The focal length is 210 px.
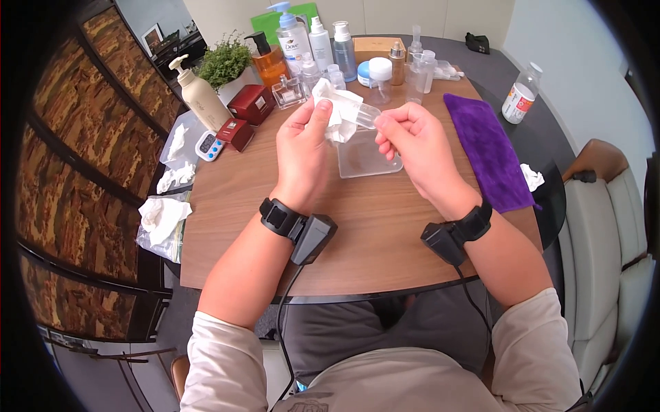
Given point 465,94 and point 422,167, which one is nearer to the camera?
point 422,167

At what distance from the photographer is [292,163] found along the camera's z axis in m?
0.254

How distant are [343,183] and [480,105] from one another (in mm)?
399

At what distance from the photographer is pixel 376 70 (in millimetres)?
355

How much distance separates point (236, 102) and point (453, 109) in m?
0.507

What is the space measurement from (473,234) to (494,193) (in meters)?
0.151

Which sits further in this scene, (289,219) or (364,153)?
(364,153)

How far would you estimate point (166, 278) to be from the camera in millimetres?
977

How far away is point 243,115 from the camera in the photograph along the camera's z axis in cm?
42.8

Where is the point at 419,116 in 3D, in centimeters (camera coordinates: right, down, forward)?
(10.1, -11.2, 23.4)

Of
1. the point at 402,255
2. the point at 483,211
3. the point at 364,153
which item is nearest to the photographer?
the point at 483,211

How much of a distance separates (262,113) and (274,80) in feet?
0.299

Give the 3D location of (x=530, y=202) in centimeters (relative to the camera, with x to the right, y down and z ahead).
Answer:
(37.9, -0.7, 29.1)

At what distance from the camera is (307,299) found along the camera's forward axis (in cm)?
37.6

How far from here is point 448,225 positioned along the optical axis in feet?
0.799

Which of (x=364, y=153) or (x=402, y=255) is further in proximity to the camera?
(x=364, y=153)

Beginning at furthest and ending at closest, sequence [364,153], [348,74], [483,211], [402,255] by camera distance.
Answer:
1. [348,74]
2. [364,153]
3. [402,255]
4. [483,211]

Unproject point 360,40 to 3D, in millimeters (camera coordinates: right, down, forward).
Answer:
(68, -522, 516)

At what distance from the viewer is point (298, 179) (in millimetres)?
254

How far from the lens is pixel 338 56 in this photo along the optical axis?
16.13 inches

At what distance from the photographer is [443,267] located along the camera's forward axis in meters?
0.293

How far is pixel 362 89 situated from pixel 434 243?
38.9 centimetres

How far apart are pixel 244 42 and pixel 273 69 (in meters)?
0.130
